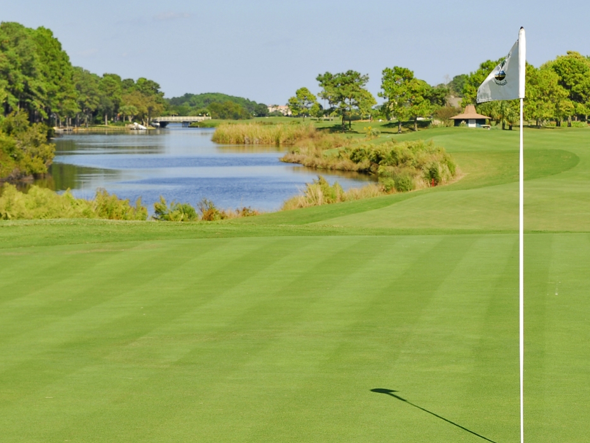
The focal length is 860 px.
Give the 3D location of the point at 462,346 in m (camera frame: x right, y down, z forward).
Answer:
(2.05, 1.53, 10.61)

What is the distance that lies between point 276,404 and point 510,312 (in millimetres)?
4989

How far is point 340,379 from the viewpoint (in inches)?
374

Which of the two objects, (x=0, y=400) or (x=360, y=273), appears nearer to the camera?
(x=0, y=400)

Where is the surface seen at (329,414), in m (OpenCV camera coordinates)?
(0.33, 1.83, 8.26)

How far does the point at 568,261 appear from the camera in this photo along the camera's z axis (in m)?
16.2

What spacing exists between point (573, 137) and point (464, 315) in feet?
219

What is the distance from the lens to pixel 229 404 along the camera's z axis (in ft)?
28.3

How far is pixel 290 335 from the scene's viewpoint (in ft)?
37.4

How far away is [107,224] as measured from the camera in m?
26.6

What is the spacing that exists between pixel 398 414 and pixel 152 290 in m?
7.30

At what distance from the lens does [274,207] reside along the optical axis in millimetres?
42724

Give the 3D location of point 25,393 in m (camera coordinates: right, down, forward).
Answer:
(-2.85, 1.82, 9.18)

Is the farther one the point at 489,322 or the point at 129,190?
the point at 129,190

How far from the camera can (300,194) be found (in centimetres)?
4814

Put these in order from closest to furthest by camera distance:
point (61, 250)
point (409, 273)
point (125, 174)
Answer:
point (409, 273)
point (61, 250)
point (125, 174)

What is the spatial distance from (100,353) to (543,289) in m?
7.06

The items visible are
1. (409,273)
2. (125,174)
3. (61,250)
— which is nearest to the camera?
(409,273)

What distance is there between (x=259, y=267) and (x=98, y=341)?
517 centimetres

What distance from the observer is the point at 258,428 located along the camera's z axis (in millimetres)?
7914

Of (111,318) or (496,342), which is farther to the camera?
(111,318)

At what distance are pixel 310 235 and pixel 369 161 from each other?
4246 centimetres

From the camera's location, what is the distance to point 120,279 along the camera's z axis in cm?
1573
